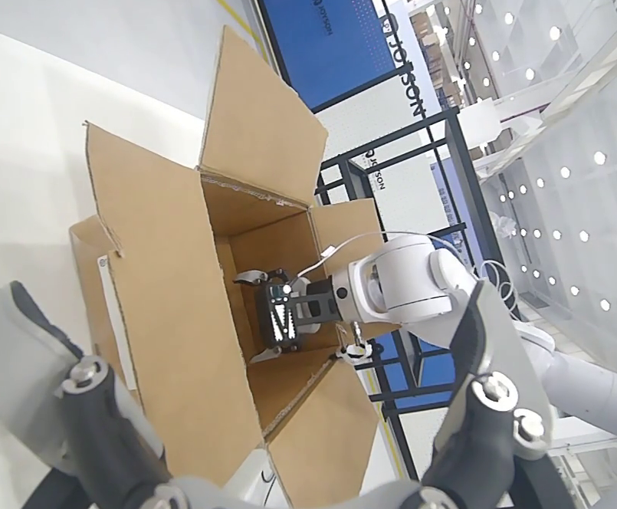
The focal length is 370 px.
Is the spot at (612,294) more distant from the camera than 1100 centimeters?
No
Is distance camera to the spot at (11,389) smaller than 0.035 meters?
No
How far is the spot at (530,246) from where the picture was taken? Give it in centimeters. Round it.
638 centimeters
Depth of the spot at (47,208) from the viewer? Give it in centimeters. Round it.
34 centimeters
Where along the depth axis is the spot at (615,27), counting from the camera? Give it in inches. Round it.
158 inches
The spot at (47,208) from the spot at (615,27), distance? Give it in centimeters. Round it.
577 centimeters
